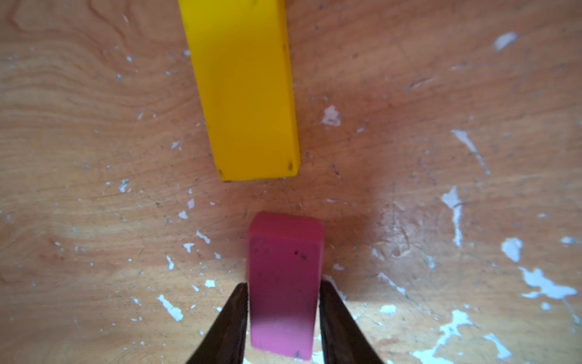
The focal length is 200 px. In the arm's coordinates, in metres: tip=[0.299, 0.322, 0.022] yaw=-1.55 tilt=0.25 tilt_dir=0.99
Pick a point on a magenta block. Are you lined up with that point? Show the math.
Magenta block: at (284, 252)
Spot straight below the gripper: (286, 294)
Gap right in the image ≈ 0.001 m
Gap up in the image ≈ 0.029 m
Image right, in the arm's axes = (cos(yaw), sin(yaw)) = (cos(-1.55), sin(-1.55)) = (0.021, -1.000)
Image up, in the arm's axes = (-sin(yaw), cos(yaw)) = (1.000, 0.021)
Move = gap right × image right + gap up × image up = 0.001 × (0.021, -1.000) + 0.029 × (1.000, 0.021) = (0.029, 0.000) m
New position = tip + move = (0.299, 0.322) + (0.029, 0.000) = (0.328, 0.322) m
Distance to move = √(0.029² + 0.000²) = 0.029 m
Lined up (within 0.02 m)? 0.029 ≥ 0.02, so no
